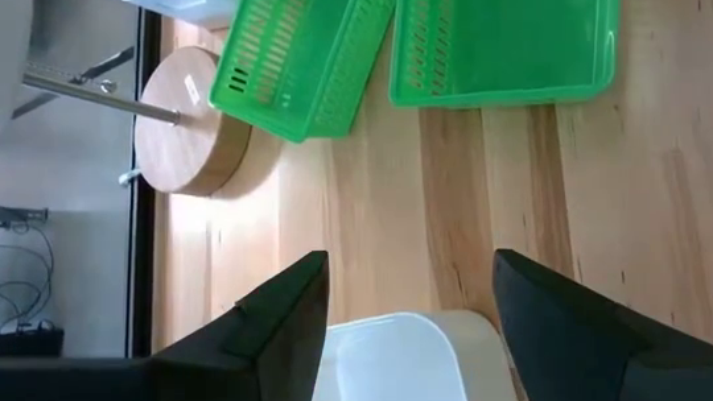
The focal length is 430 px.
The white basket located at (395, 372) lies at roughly 28.9 centimeters from the camera.
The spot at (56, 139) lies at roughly 260.7 centimeters from the camera.
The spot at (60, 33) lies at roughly 286.5 centimeters from the camera.
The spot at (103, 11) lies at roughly 253.8 centimeters from the camera.
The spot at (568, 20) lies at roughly 24.4 centimeters from the camera.
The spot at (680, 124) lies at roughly 20.9 centimeters from the camera.
